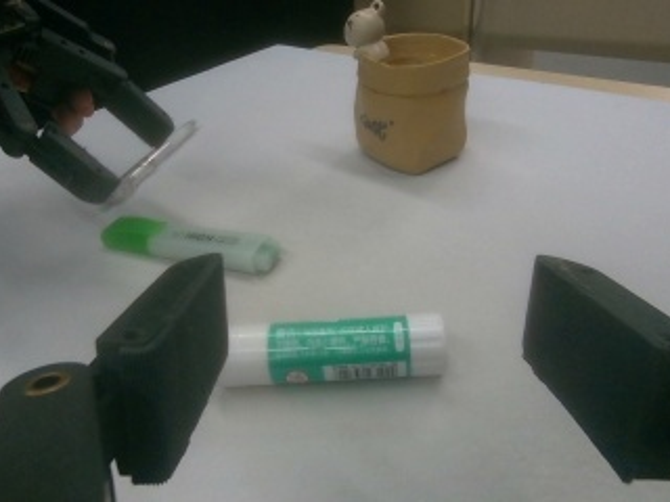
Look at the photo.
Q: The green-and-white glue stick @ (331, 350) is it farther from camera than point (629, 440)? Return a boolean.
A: True
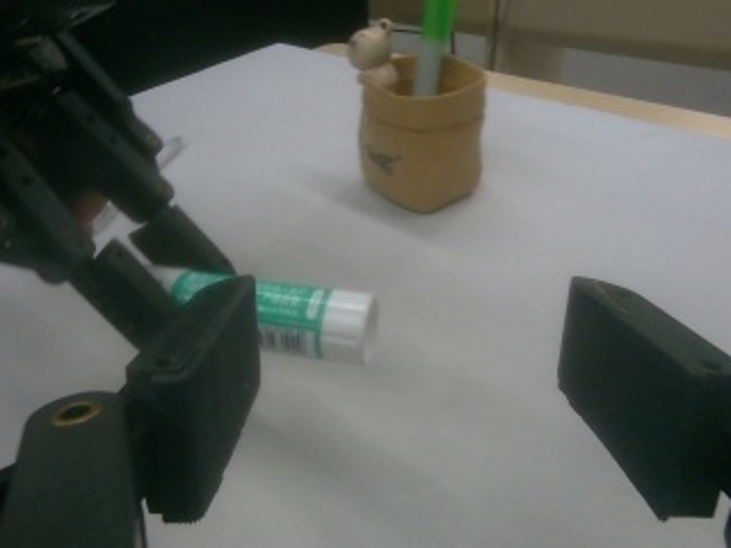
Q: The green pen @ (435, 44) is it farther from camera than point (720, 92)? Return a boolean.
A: False
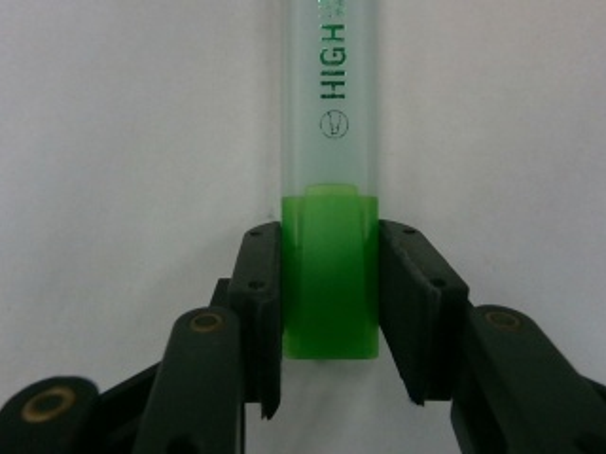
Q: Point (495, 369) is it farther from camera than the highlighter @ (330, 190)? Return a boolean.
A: False
